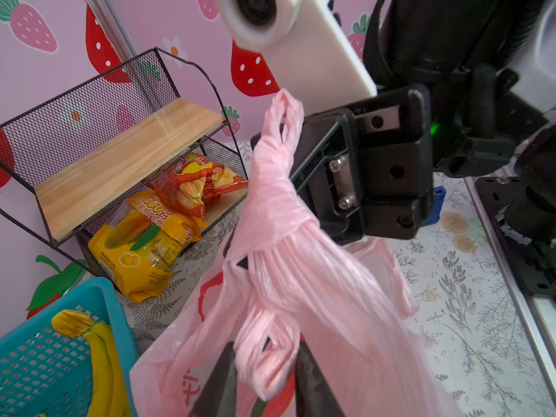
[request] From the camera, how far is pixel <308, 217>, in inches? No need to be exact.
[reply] Its depth is about 3 inches.
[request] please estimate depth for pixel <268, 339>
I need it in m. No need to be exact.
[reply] 0.08 meters.
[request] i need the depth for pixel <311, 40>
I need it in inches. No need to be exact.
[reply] Estimated at 4 inches.
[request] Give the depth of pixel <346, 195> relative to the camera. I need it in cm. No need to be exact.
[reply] I'd say 13 centimeters.
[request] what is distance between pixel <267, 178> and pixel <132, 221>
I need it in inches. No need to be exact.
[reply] Around 15 inches, point to point.
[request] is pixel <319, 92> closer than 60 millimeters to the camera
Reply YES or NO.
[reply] NO.
